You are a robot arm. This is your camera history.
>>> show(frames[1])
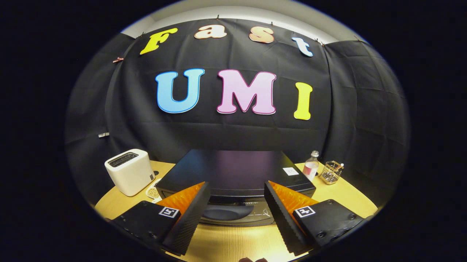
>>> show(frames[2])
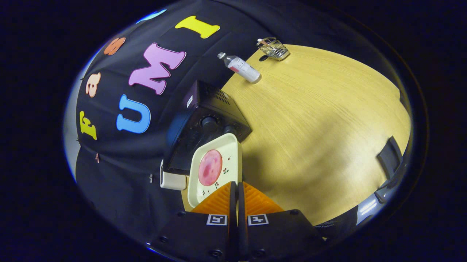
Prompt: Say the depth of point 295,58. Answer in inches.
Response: The estimated depth of point 295,58 from the camera is 11.8 in.

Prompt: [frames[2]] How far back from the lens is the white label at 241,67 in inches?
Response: Along the camera's viewing axis, the white label at 241,67 is 13.9 in out.

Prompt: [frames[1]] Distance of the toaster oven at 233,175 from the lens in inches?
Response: Measured from the camera, the toaster oven at 233,175 is 9.4 in away.

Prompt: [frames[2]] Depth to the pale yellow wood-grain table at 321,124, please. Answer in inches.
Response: The camera is separated from the pale yellow wood-grain table at 321,124 by 8.3 in.

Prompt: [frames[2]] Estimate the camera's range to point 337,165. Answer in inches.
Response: The distance from the camera to point 337,165 is 6.3 in.

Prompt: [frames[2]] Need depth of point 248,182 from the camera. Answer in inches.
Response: Seen from the camera, point 248,182 lies at a depth of 12.4 in.

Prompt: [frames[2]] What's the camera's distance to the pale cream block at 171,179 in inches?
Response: The distance between the lens and the pale cream block at 171,179 is 21.9 in.

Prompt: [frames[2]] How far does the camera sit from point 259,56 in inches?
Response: The distance between the camera and point 259,56 comes out to 19.0 in.

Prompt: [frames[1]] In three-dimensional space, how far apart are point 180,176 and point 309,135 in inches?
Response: A straight line from point 180,176 to point 309,135 would be 34.4 in long.

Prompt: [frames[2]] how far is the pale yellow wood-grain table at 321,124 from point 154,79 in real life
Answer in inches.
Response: Between point 154,79 and the pale yellow wood-grain table at 321,124, the distance is 33.7 in.

